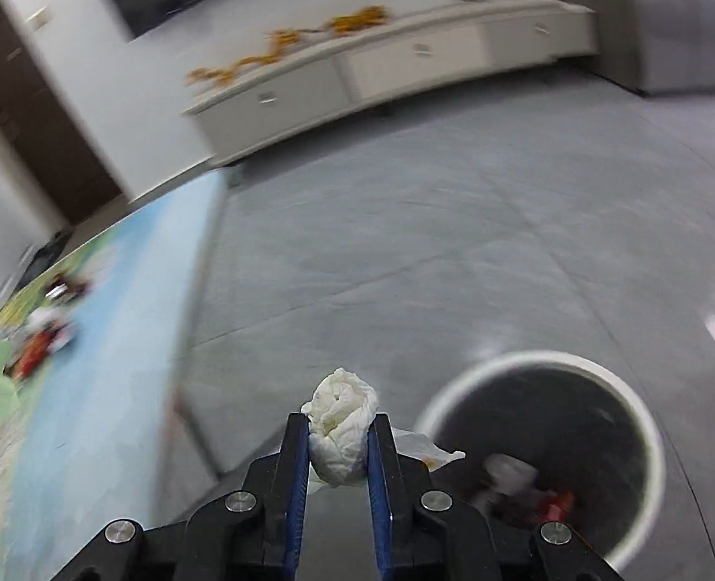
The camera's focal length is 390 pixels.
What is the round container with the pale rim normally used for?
Holding rubbish
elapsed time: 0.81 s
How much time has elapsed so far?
0.81 s
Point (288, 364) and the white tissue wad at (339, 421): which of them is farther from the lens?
Point (288, 364).
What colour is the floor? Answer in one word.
Grey
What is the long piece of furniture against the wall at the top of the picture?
A low cabinet with drawers
